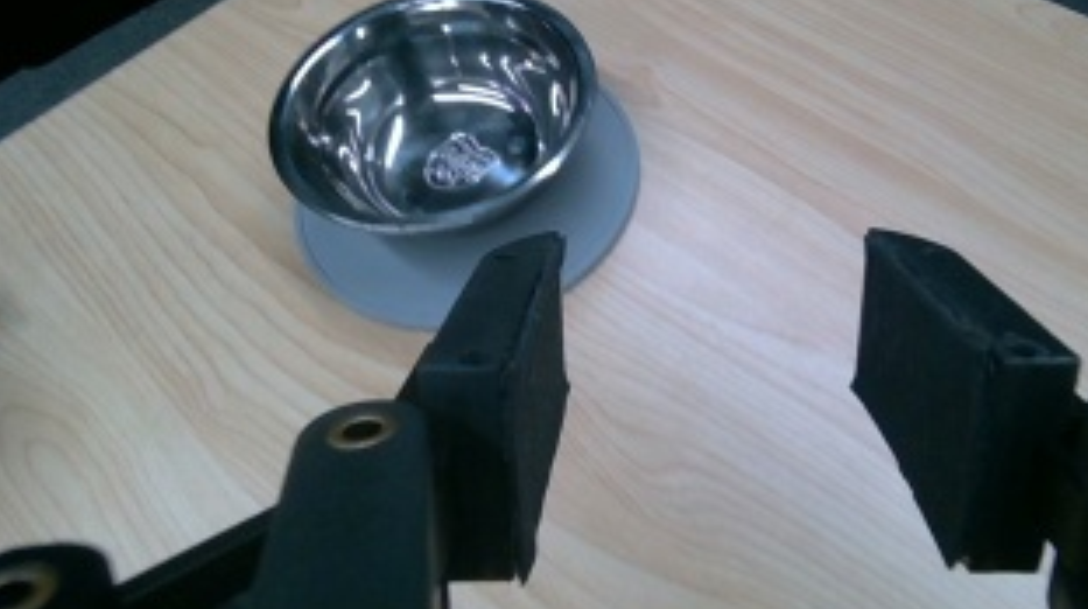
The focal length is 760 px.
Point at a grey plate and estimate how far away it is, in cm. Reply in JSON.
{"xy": [393, 274], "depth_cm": 33.1}
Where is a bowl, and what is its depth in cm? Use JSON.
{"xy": [435, 99], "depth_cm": 36.7}
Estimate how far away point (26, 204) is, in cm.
36.7
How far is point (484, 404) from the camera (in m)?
0.070
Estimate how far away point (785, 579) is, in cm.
26.2
